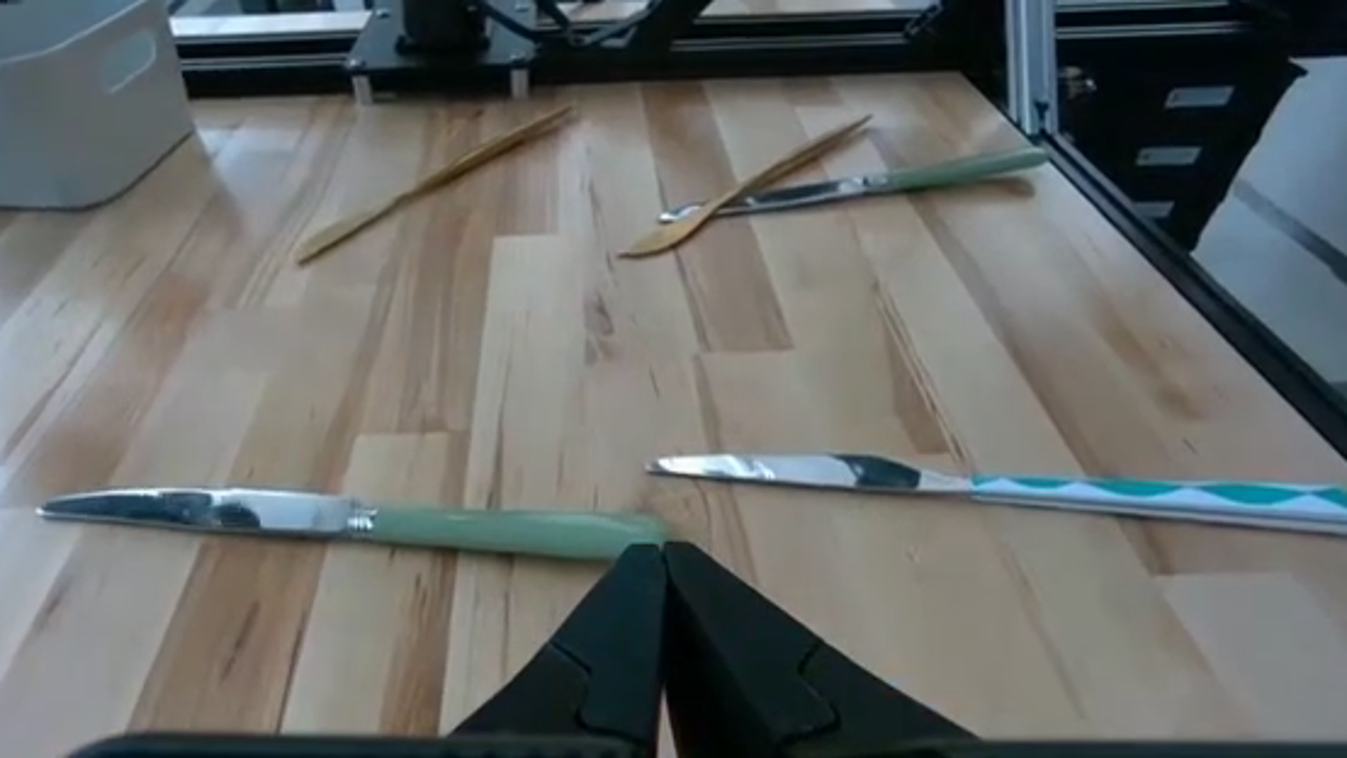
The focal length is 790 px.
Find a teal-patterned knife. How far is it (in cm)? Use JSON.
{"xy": [1267, 506], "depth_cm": 25.4}
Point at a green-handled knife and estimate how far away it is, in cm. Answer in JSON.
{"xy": [237, 511], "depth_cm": 27.0}
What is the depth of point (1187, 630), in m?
0.230
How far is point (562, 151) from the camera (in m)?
0.470
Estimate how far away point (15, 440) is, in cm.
30.3
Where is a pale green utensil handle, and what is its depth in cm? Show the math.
Location: (523, 533)
Opposite edges: (373, 528), (665, 538)
Size in pixels = √((665 − 373)² + (538 − 528)²) = 292 px
Real size ≈ 9.6 cm
Distance from the camera = focal length × real size / size in pixels = 790 × 9.6 / 292 = 26.0 cm
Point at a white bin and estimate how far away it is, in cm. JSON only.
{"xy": [47, 74], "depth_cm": 37.9}
